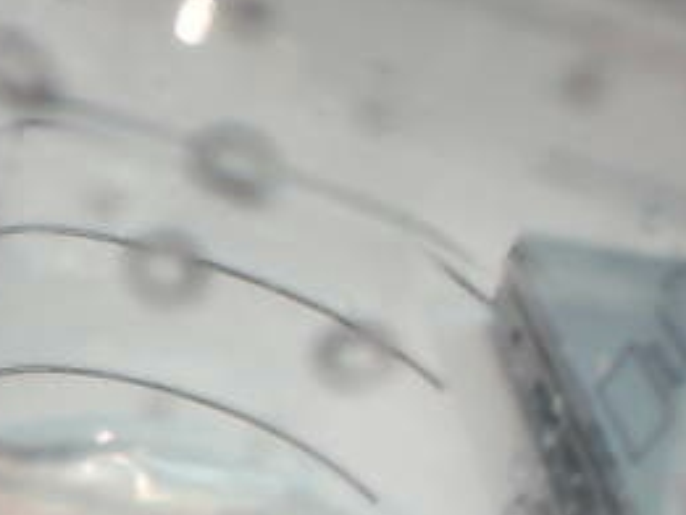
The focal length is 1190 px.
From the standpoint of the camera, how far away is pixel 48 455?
0.199 m

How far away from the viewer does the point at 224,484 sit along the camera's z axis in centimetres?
20.6

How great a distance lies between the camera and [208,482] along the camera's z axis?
0.206 meters

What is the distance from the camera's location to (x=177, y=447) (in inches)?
8.25

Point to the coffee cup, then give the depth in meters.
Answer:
[290,471], 0.214 meters

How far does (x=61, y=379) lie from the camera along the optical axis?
21.5 cm
